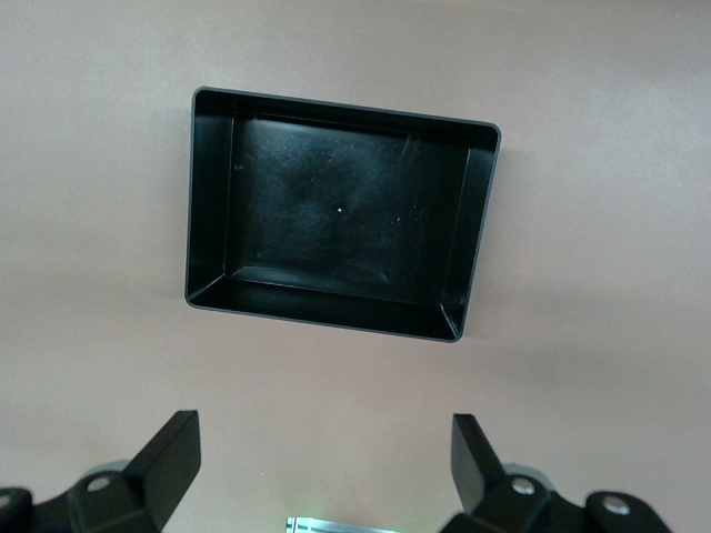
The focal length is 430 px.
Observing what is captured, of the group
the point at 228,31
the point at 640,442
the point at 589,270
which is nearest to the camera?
the point at 228,31

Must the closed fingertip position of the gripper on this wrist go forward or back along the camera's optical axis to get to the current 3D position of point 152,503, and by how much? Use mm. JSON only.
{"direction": "back", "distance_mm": 47}

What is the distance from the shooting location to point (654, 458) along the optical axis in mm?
619

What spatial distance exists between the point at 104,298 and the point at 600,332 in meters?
0.696

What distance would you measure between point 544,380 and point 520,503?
0.562m

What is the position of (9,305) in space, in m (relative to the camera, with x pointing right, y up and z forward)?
(-0.510, -0.055, 0.622)

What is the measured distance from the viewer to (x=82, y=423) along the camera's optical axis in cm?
65.9

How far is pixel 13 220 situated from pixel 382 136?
52.2 cm

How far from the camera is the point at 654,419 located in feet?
1.988

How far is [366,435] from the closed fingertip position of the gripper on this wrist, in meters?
0.511

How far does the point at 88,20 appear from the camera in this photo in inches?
20.88

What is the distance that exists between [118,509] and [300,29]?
1.796 feet

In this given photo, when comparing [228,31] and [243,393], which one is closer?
[228,31]

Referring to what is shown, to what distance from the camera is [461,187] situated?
0.551 meters

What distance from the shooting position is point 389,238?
0.572 metres

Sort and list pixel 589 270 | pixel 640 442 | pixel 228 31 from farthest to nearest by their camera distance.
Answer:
1. pixel 640 442
2. pixel 589 270
3. pixel 228 31

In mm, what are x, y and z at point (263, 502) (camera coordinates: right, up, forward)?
(-149, -370, 673)

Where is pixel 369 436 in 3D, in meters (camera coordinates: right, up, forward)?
(0.016, -0.251, 0.638)

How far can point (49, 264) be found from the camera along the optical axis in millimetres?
605

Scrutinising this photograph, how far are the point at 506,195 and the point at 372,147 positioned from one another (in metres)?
0.182

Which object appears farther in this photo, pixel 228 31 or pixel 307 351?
pixel 307 351

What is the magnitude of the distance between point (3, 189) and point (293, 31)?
1.475ft

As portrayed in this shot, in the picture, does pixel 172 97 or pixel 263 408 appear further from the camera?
pixel 263 408

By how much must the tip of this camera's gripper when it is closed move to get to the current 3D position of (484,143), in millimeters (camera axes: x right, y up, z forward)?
(158, 204, 334)

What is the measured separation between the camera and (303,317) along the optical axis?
20.36 inches

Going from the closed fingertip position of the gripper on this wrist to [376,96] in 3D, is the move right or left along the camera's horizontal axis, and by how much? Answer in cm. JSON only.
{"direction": "right", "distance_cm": 3.3}

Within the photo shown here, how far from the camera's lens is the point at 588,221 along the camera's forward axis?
1.808 ft
